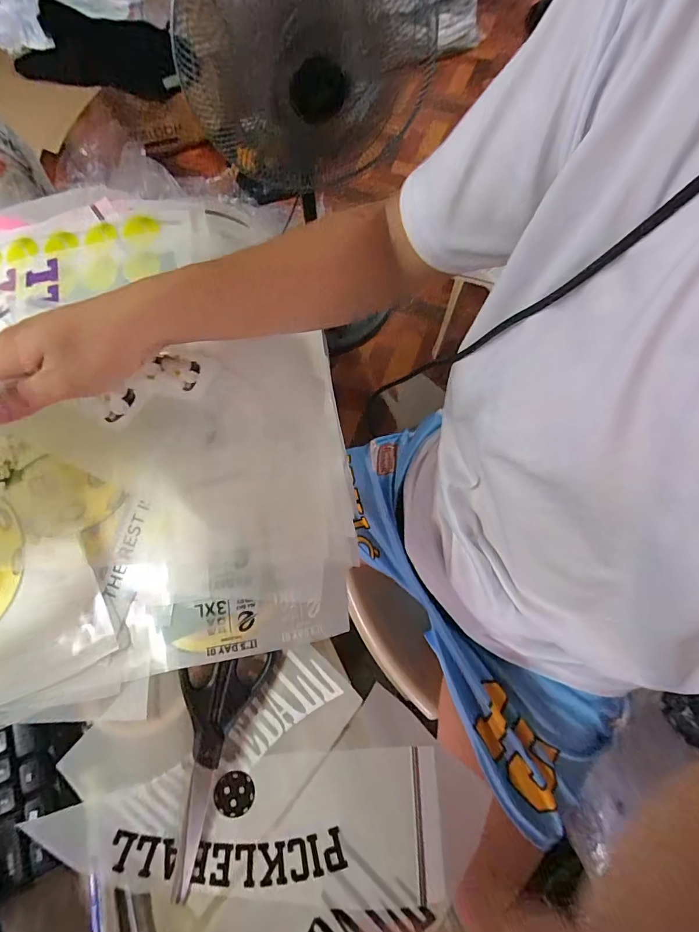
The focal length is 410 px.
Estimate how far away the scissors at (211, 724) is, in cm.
29.7
